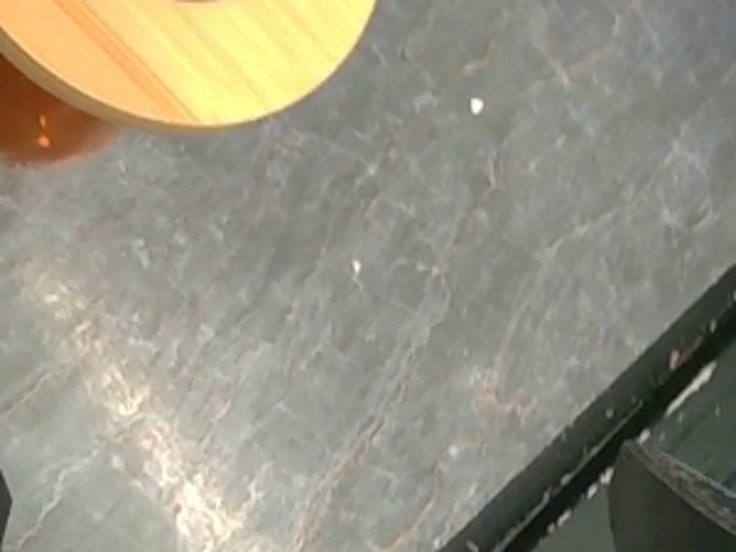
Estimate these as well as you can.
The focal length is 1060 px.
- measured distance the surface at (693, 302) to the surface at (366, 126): 8.4 in
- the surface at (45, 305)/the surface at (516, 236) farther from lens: the surface at (516, 236)
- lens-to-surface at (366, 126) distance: 17.8 in
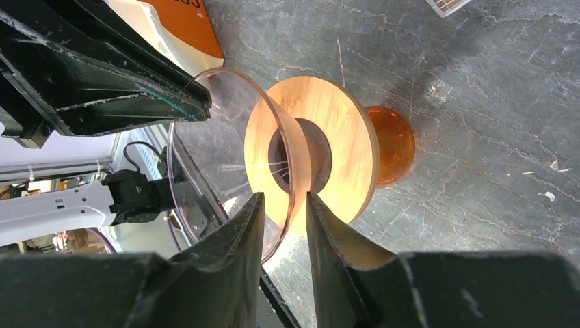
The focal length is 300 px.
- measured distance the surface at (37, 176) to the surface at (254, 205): 33.5 in
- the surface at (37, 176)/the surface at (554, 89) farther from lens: the surface at (37, 176)
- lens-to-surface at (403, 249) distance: 12.7 in
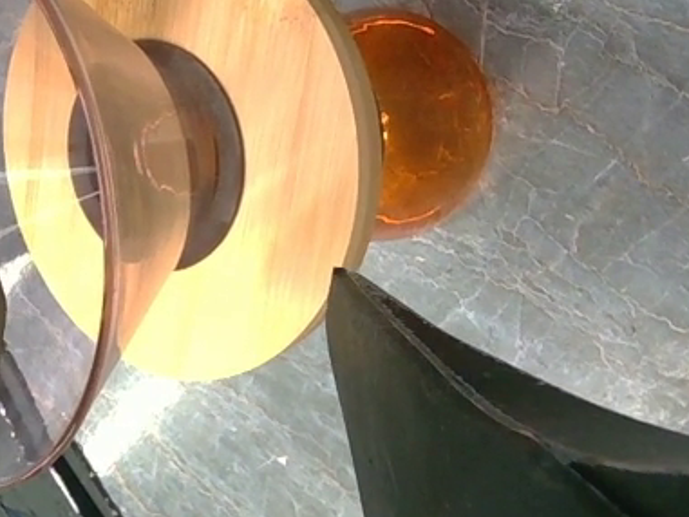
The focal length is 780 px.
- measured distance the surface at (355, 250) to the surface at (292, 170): 0.9 in
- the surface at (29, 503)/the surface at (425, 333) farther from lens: the surface at (29, 503)
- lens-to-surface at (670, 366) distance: 11.5 in
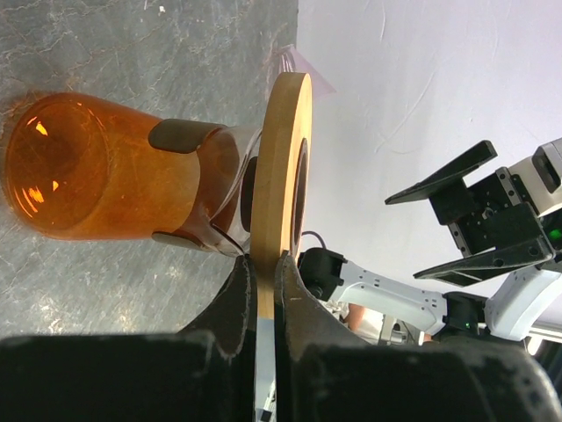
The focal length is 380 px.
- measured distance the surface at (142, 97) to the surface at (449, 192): 13.6 in
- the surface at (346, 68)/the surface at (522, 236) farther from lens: the surface at (346, 68)
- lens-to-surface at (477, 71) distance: 29.6 in
